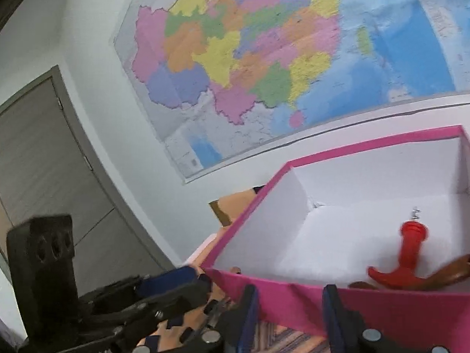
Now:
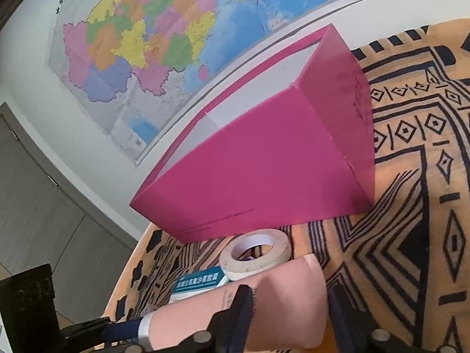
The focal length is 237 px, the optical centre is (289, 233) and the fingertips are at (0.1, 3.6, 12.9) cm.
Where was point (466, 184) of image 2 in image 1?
out of view
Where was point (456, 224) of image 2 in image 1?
out of view
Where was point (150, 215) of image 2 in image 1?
[216, 281]
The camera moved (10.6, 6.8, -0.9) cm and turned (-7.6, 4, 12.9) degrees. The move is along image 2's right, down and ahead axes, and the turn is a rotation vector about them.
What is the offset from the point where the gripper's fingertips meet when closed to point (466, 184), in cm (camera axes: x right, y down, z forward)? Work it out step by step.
Same point in image 1: out of view, so can't triangulate
Depth ≈ 12.1 cm
Right of the camera ≈ 11.6 cm
Down from the camera ≈ -3.2 cm
From the fingertips = (right, down, depth) - fingertips = (11.6, -3.2, 12.1) - (0.1, 3.6, 12.9) = (11.5, -6.8, -0.8) cm
Would closing now pinch that exact spot? no
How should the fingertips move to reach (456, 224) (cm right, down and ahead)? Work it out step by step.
Same point in image 1: out of view, so can't triangulate
Depth ≈ 11.5 cm
Right of the camera ≈ 9.9 cm
Down from the camera ≈ -0.5 cm
From the fingertips = (right, down, depth) - fingertips = (9.9, -0.5, 11.5) - (0.1, 3.6, 12.9) = (9.8, -4.1, -1.4) cm
Would closing now pinch that exact spot? no
